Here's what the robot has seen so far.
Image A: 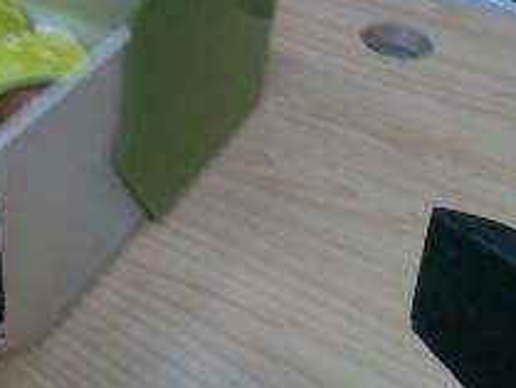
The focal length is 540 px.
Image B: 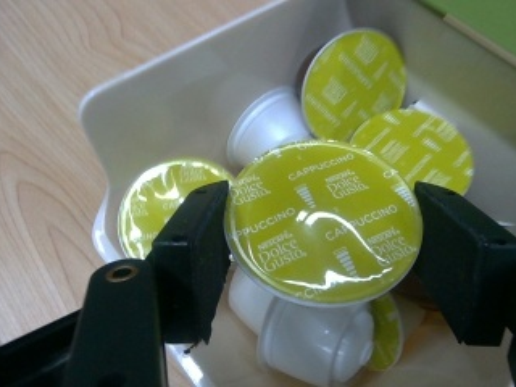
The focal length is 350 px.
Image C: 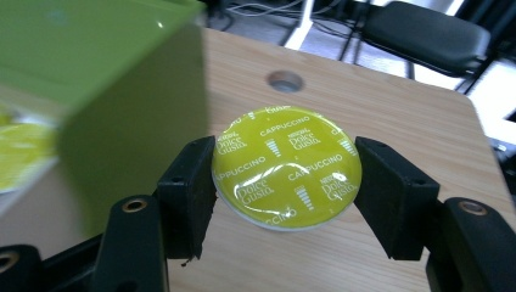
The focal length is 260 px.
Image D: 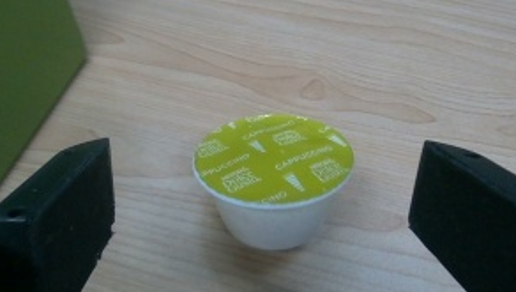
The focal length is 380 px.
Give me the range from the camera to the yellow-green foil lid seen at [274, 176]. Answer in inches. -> Estimated at 4.9 inches.
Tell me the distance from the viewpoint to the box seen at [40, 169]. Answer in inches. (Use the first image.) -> About 6.5 inches.
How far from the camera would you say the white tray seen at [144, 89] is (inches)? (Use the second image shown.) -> Roughly 4.9 inches from the viewpoint.
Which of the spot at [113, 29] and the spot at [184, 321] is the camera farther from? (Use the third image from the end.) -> The spot at [113, 29], it's more distant.
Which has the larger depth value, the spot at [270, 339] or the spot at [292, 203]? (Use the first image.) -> The spot at [292, 203] is more distant.
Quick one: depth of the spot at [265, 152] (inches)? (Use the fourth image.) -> The depth is 5.2 inches.
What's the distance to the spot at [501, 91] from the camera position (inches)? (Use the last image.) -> It's about 8.1 inches away.
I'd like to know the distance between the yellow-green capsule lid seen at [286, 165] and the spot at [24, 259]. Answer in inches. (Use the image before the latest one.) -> Straight line: 2.6 inches.
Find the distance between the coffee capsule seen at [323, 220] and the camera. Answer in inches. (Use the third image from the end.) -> Roughly 3.2 inches from the viewpoint.
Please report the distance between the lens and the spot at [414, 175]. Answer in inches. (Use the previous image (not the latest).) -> Depth: 2.8 inches.
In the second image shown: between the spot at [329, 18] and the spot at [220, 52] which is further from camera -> The spot at [329, 18].
